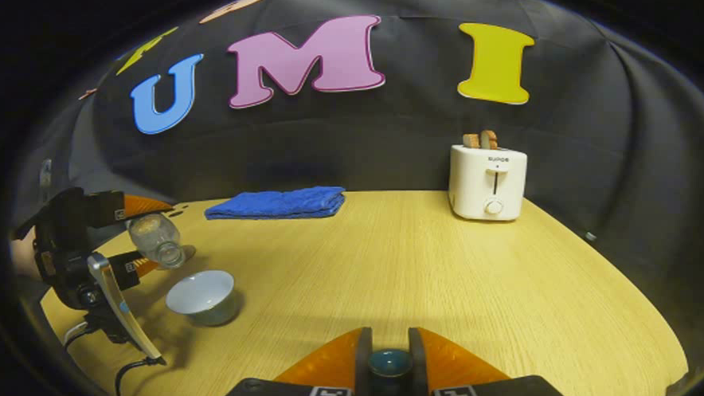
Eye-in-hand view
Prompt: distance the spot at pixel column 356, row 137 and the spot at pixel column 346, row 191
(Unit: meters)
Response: ~0.174 m.

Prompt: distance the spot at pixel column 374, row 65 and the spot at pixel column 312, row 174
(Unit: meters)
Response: ~0.350 m.

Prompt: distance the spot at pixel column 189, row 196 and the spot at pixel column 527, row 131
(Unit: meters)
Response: ~1.036 m.

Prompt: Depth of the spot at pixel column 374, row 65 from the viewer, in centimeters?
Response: ~50.8 cm.

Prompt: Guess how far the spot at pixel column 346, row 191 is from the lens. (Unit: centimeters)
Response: ~69.6 cm.

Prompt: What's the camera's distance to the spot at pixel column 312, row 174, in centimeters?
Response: ~67.2 cm.

